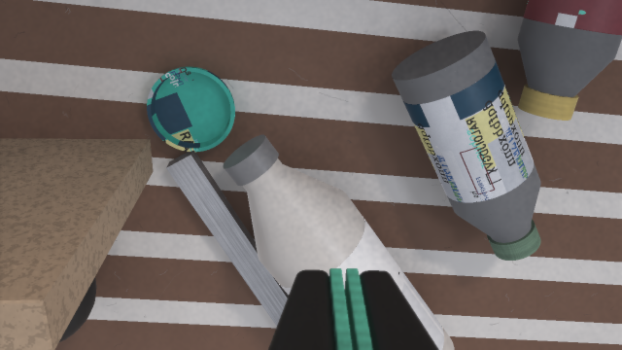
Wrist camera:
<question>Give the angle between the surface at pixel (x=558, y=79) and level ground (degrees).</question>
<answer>approx. 36°</answer>
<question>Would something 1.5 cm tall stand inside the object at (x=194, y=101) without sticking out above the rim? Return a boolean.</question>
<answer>false</answer>
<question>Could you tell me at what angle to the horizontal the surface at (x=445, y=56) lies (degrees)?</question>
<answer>approx. 90°</answer>
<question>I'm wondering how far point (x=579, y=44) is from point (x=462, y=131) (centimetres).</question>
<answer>approx. 7.3 cm</answer>
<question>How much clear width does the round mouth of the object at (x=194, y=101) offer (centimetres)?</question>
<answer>approx. 4.7 cm</answer>
